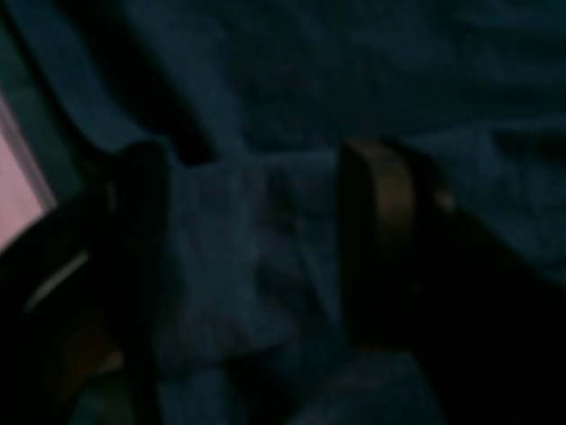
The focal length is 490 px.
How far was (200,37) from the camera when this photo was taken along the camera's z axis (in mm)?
177

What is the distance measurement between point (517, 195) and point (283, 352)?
105 millimetres

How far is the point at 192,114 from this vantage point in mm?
178

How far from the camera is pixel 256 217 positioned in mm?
180

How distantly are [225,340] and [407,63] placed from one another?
0.123m

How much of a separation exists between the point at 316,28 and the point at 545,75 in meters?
0.086

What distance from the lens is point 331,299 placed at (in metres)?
0.181

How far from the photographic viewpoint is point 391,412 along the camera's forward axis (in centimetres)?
18.1

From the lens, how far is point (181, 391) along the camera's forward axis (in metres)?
0.180

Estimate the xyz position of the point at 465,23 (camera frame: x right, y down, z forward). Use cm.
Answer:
(6.7, -6.9, 18.0)

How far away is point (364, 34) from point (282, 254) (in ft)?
0.283

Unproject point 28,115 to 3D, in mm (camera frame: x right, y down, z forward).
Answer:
(-96, -36, 180)

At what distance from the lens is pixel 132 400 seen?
0.596 ft

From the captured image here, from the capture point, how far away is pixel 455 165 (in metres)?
0.182

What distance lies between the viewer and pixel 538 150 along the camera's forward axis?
0.598ft

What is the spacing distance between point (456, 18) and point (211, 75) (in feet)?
0.303

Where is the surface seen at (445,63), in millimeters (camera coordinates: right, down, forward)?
(60, -55, 181)
